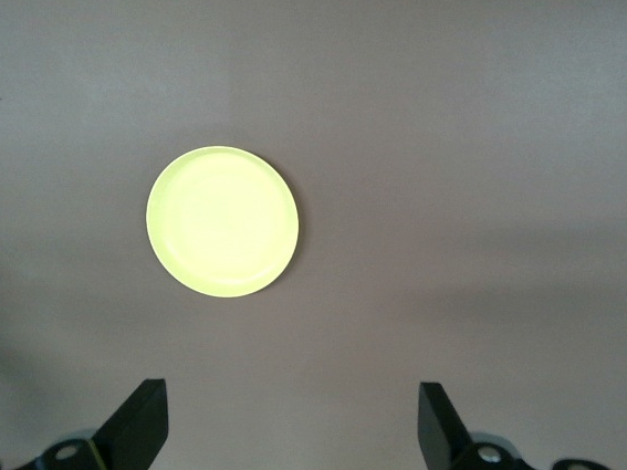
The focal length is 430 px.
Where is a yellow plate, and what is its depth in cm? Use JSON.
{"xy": [220, 210], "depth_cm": 52.6}
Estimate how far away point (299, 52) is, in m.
0.49
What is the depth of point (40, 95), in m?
0.51
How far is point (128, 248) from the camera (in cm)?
54.5
